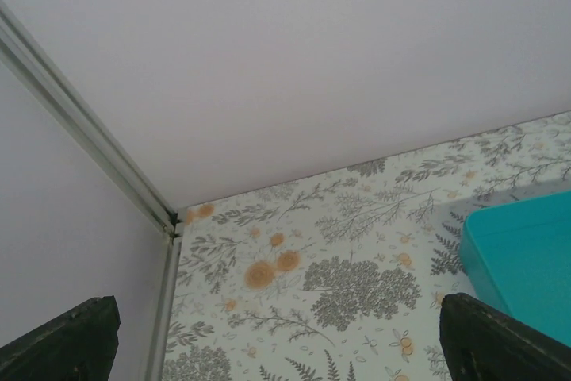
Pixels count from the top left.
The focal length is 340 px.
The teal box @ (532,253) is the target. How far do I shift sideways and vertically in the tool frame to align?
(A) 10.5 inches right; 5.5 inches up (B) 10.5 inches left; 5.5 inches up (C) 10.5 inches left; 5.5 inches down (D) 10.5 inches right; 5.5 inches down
D
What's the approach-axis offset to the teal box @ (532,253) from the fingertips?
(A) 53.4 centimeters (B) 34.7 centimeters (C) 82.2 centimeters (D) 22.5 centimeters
D
